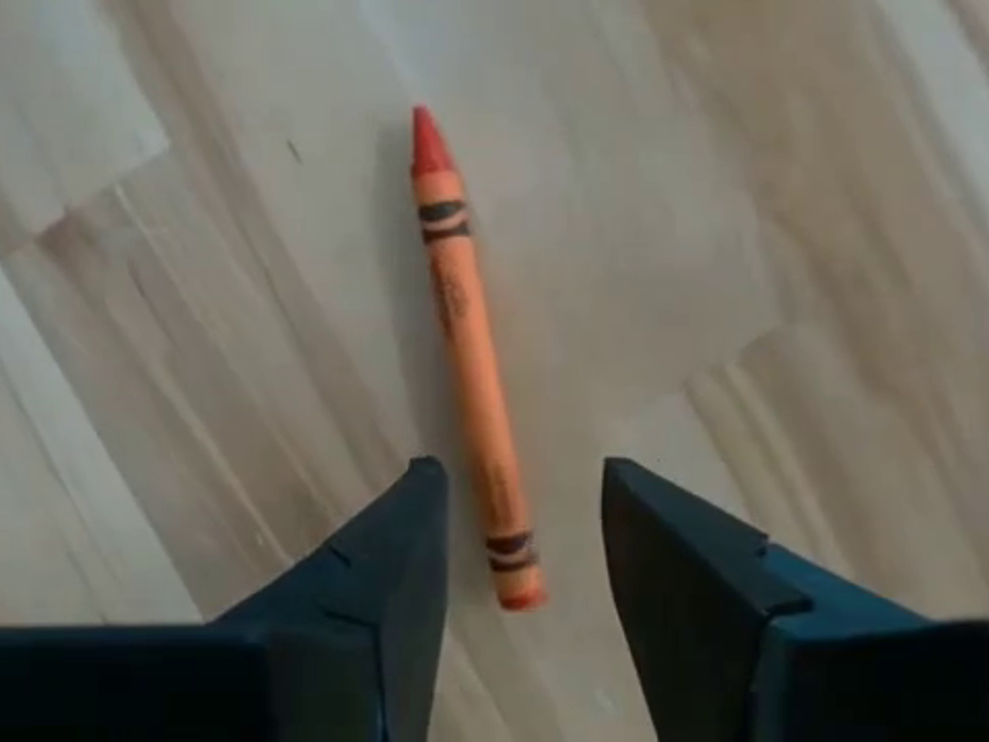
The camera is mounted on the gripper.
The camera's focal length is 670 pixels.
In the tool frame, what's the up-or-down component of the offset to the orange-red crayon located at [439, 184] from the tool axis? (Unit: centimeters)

4.5 up

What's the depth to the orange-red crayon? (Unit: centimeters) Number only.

11.7

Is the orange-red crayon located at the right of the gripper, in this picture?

No.

